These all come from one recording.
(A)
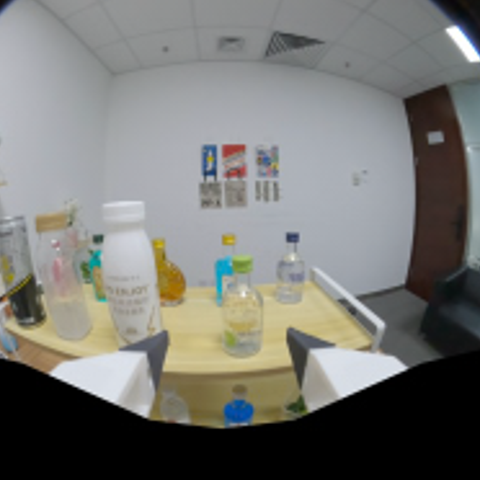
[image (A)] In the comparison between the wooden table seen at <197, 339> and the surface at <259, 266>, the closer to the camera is the wooden table seen at <197, 339>.
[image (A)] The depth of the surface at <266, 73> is 1.7 m.
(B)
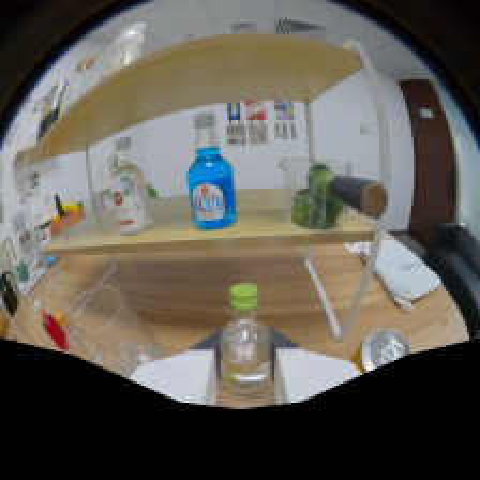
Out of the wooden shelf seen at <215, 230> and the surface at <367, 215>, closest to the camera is the surface at <367, 215>.
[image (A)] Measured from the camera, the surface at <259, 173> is 1.9 m away.
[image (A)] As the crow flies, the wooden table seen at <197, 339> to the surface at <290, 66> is 2.5 m.
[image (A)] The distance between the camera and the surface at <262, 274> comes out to 2.1 m.
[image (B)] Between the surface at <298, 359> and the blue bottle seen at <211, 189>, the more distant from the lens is the blue bottle seen at <211, 189>.
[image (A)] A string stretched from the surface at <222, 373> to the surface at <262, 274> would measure 2.0 m.
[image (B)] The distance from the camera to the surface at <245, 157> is 1.8 m.
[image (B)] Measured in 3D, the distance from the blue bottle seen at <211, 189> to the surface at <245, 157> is 1.8 m.
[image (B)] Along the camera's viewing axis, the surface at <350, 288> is 0.3 m out.
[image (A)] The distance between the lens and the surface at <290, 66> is 1.7 m.
